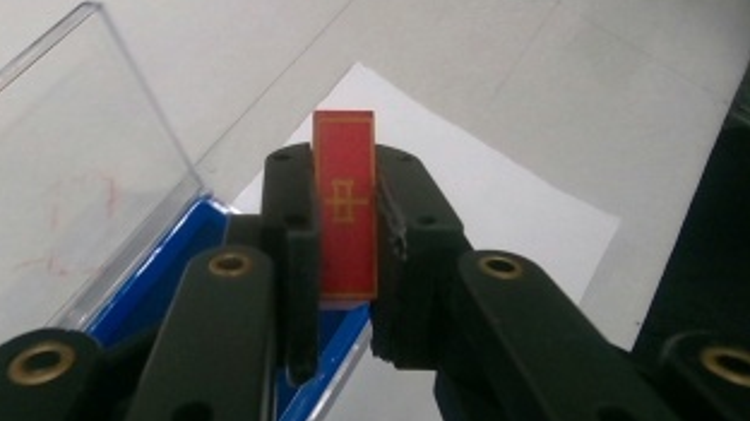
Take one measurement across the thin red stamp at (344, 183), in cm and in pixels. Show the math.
Physical size: about 3.9 cm
Edges: (342, 110), (349, 303)
Size in pixels = sqrt((349 - 342)^2 + (303 - 110)^2) = 193 px
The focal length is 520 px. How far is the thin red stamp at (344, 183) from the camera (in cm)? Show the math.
Distance = focal length * physical size / size in pixels = 520 * 3.9 / 193 = 10.5 cm
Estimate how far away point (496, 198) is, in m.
0.24
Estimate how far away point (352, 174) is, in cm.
10.5
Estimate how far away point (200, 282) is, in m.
0.07
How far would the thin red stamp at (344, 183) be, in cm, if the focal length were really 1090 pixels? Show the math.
Distance = focal length * physical size / size in pixels = 1090 * 3.9 / 193 = 22.0 cm
